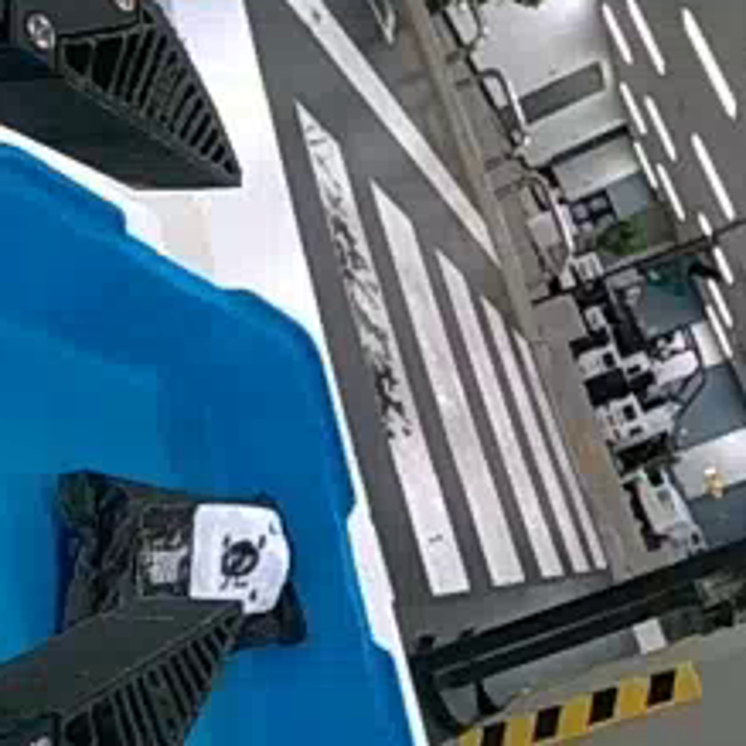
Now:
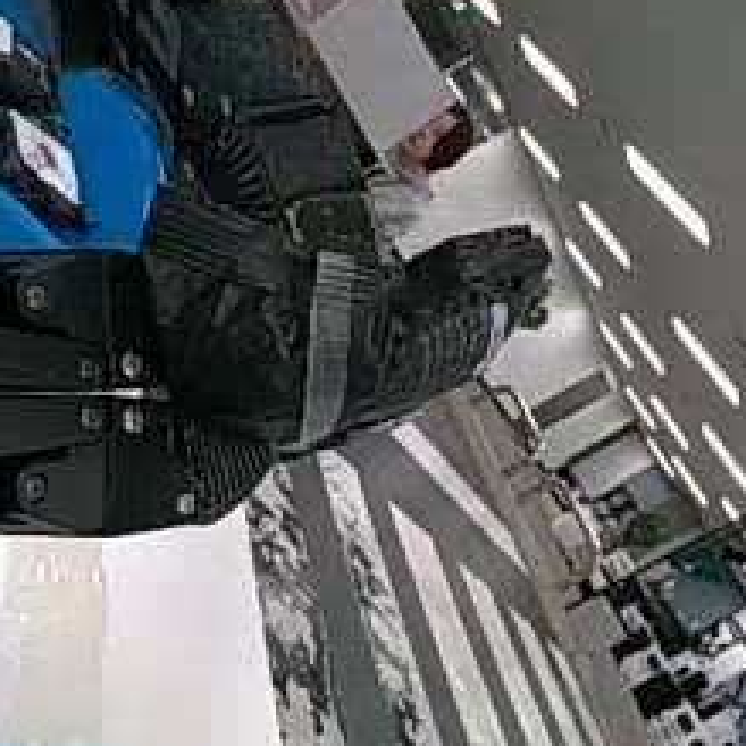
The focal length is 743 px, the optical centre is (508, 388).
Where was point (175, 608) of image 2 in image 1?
[244, 229]
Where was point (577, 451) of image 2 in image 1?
[561, 150]
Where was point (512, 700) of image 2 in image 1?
[477, 374]
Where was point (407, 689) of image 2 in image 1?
[385, 355]
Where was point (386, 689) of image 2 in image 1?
[366, 351]
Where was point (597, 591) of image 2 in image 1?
[565, 289]
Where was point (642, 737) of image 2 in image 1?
[587, 418]
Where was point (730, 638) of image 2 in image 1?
[682, 345]
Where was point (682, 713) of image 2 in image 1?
[628, 404]
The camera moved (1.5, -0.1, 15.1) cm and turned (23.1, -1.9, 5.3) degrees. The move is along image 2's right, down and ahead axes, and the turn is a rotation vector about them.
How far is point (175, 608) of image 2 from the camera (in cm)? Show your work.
Match in image 1: (244, 229)
Lens distortion: small
With the camera's turn undone = (244, 229) rotated by (-23.1, 1.9, -5.3) degrees = (272, 556)
Shift in x = 272 − 175 = 97 px
Pixels from centre = 272 − 508 = -236 px
Depth = (focal length × move right − pixels from centre × move ahead) / shift = (743 × 1.5 − (-236) × 15.1) / 97 = (1114.5 − (-3563.6)) / 97 = 4678.1 / 97 = 48.2 cm
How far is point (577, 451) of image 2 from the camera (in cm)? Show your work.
Match in image 1: (561, 150)
Lens distortion: small
With the camera's turn undone = (561, 150) rotated by (-23.1, 1.9, -5.3) degrees = (576, 452)
Shift in x = 576 − 577 = -1 px, too small to triangulate
Depth by eye ≈ 864.2 cm
